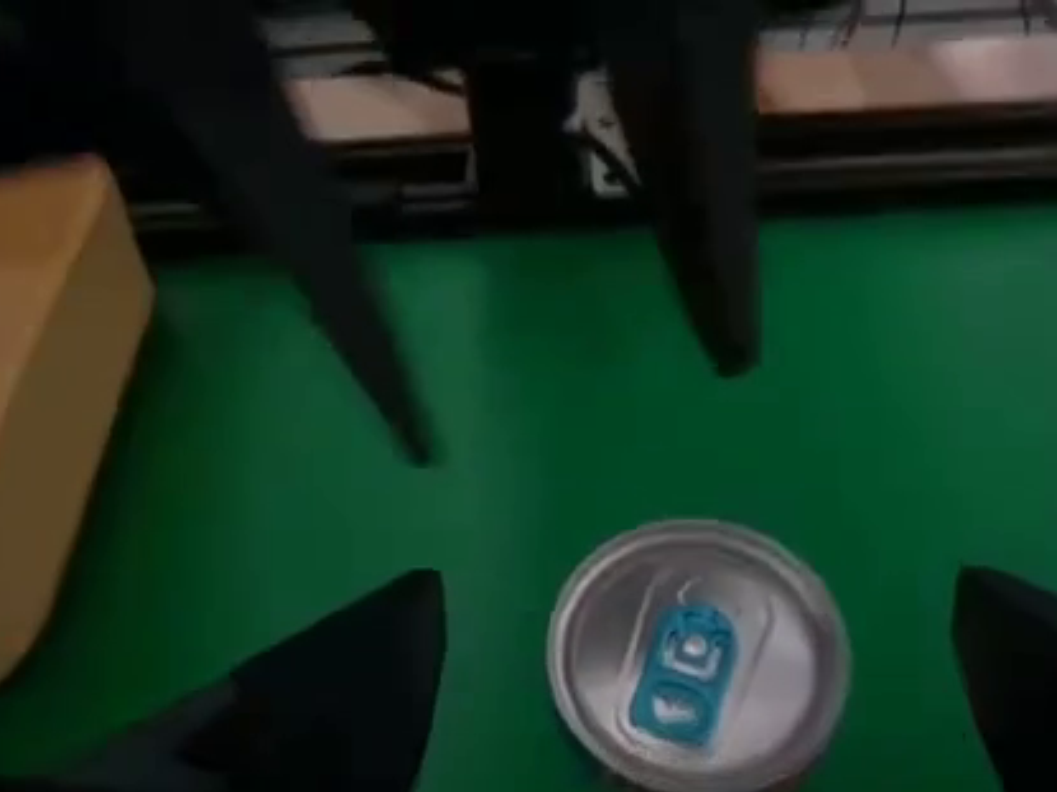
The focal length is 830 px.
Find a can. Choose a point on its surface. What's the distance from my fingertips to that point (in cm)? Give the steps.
Where the fingertips would meet: at (682, 604), depth ≈ 10.9 cm
Can: at (694, 645), depth ≈ 14.5 cm
Ahead = object depth − fingertip depth = 14.5 − 10.9 = 3.6 cm
Right of the fingertips ≈ 0.5 cm
Down from the fingertips ≈ 1.3 cm
Distance = √(ahead² + right² + down²) = √(3.6² + 0.5² + 1.3²) = 3.9 cm
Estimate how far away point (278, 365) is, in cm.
38.2
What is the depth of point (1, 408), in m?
0.262
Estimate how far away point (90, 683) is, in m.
0.287
